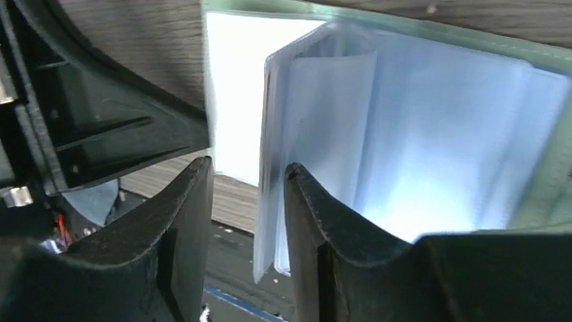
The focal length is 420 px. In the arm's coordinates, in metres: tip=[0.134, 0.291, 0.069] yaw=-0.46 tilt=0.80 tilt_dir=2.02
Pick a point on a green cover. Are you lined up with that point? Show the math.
Green cover: at (555, 209)
Going straight down, the gripper lands at: (327, 119)
Error right in the image ≈ 0.090 m
Error up in the image ≈ -0.011 m
Image right, in the arm's axes = (cos(yaw), sin(yaw)) = (cos(-0.46), sin(-0.46)) = (0.896, -0.444)
Image up, in the arm's axes = (-sin(yaw), cos(yaw)) = (0.444, 0.896)
Move = error right × image right + error up × image up = 0.090 × (0.896, -0.444) + (-0.011) × (0.444, 0.896) = (0.076, -0.050) m
Target = tip + move = (0.134, 0.291) + (0.076, -0.050) = (0.210, 0.241) m
Distance to move = √(0.076² + (-0.050)²) = 0.091 m
Lined up (within 0.02 m)? 0.091 ≥ 0.02, so no
